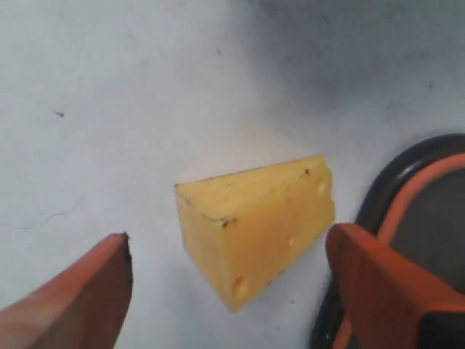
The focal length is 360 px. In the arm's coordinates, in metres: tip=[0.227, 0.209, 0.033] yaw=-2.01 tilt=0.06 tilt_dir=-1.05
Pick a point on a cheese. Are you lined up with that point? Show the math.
Cheese: pixel (249, 222)
Where the gripper would land: (236, 260)
Gap right in the picture ≈ 0.005 m
Gap up in the picture ≈ 0.013 m
Picture right, in the arm's axes = (cos(yaw), sin(yaw)) = (cos(-2.01), sin(-2.01)) = (-0.425, -0.905)
Picture up, in the arm's axes = (-sin(yaw), cos(yaw)) = (0.905, -0.425)
Move = gap right × picture right + gap up × picture up = 0.005 × (-0.425, -0.905) + 0.013 × (0.905, -0.425) = (0.010, -0.010) m
Goal = tip + move = (0.227, 0.209) + (0.010, -0.010) = (0.237, 0.199) m
Length of the move = √(0.010² + (-0.010)²) = 0.014 m
Lined up (within 0.02 m)? 0.014 < 0.02, so yes
